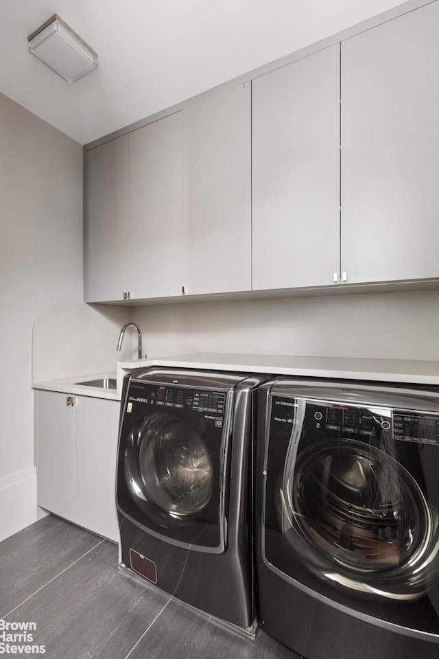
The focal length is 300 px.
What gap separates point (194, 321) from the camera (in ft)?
7.34

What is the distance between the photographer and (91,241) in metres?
2.16

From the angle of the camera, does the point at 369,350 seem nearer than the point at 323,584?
No

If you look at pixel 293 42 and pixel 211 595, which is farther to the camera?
pixel 293 42

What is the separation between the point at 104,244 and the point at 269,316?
1.26 metres

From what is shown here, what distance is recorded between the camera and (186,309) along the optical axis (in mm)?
2275

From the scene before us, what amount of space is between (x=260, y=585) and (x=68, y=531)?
128 cm

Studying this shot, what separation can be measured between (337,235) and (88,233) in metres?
1.74

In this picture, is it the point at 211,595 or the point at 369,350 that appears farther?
the point at 369,350

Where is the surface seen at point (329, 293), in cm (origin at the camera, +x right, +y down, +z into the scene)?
(63, -21, 170)

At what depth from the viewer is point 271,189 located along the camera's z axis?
1.50 m

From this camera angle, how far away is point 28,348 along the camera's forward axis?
1.89 metres

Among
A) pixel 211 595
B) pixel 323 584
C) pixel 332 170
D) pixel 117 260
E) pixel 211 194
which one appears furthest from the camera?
pixel 117 260

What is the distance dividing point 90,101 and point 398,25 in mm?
1614

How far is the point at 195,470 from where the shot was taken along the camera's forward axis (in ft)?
4.15

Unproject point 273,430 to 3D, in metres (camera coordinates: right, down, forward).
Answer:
(0.19, 0.36, 1.07)

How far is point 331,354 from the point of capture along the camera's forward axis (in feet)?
5.80

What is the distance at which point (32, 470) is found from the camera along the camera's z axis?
1.89 meters

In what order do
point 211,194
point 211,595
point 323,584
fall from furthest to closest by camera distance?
1. point 211,194
2. point 211,595
3. point 323,584

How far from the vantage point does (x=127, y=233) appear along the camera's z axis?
1.98 meters

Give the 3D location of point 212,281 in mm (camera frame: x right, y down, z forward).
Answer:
(-37, -272, 1673)

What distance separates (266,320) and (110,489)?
1.33 metres

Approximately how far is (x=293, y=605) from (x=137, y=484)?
740 millimetres
